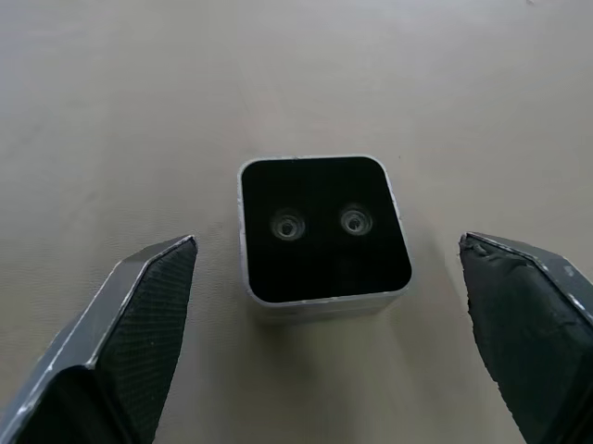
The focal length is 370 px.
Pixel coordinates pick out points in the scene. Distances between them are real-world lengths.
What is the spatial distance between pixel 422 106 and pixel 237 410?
0.136 m

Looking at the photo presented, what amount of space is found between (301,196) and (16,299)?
8.8cm

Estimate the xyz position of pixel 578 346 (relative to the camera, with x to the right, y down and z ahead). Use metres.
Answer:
(0.047, 0.021, 0.060)

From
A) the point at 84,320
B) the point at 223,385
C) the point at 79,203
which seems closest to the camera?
the point at 84,320

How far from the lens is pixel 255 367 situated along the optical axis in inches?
3.92

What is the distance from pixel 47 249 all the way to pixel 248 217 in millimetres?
66

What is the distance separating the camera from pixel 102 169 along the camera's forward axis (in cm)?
12.8

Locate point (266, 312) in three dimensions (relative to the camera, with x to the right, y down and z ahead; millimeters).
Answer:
(-7, 23, 95)

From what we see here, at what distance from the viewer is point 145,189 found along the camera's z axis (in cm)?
12.5

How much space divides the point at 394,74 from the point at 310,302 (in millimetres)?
121

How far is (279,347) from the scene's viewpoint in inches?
4.08

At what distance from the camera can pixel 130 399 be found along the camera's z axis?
0.062m

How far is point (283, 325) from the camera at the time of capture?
0.347 ft

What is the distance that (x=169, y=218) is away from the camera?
120 millimetres

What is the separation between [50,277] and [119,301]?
61 mm

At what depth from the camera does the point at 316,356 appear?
103 millimetres

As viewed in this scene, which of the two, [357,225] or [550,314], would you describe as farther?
[357,225]

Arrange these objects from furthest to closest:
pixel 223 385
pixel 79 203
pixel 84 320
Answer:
pixel 79 203 > pixel 223 385 > pixel 84 320

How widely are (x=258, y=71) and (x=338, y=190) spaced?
0.078 m

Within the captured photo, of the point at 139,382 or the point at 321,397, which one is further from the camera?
the point at 321,397

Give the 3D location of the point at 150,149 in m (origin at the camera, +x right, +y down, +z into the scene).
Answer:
(-0.052, -0.026, 0.133)

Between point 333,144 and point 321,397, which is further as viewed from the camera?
point 333,144

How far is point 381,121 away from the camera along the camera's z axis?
149 millimetres
